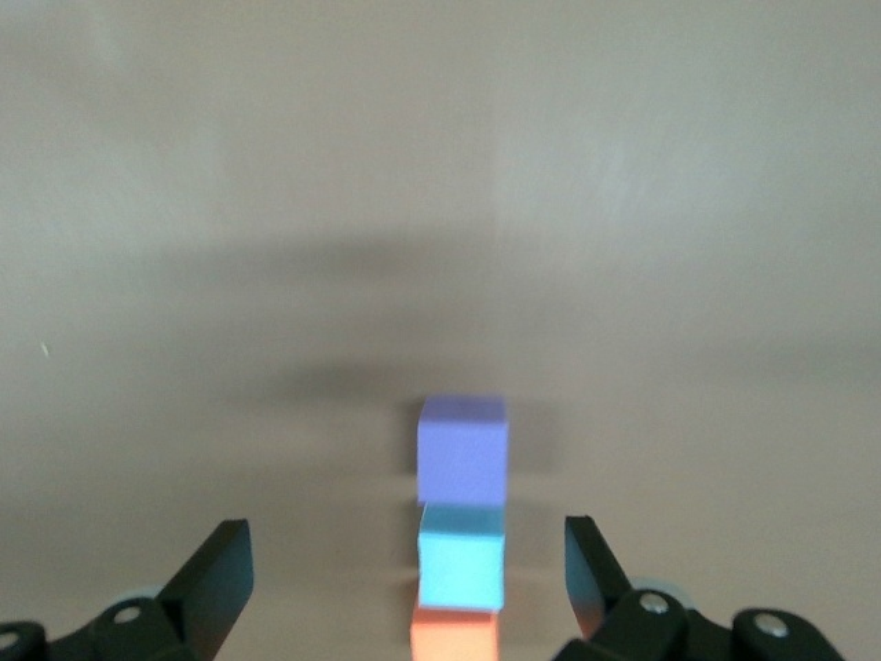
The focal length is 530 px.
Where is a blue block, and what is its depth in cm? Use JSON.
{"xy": [460, 537], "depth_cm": 38.5}
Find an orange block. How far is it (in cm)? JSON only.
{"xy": [442, 634], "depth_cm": 39.7}
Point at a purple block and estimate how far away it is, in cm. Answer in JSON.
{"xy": [463, 427], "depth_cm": 36.7}
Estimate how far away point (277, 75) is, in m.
0.378
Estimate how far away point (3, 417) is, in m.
0.460
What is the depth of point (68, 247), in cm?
42.1
